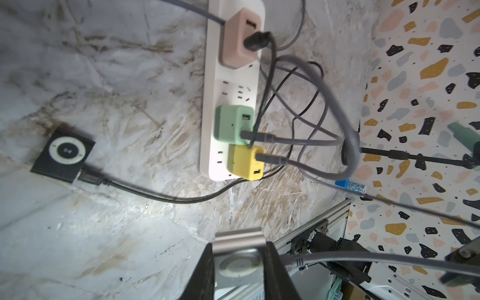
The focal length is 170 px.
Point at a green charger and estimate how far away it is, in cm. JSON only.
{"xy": [232, 125], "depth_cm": 18.8}
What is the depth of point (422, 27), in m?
0.53
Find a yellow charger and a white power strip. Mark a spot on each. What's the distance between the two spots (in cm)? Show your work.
Yellow charger: pixel (245, 161), depth ≈ 21.0 cm
White power strip: pixel (228, 86), depth ≈ 21.8 cm
Difference across the image ≈ 9.4 cm
Depth difference = 21.8 - 21.0 = 0.8 cm
Straight-line distance = √(difference across the image² + depth difference²) = √(9.4² + 0.8²) = 9.4 cm
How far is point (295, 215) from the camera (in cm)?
44.6
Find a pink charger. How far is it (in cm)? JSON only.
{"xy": [240, 39], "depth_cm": 16.7}
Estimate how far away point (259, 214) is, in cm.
35.1
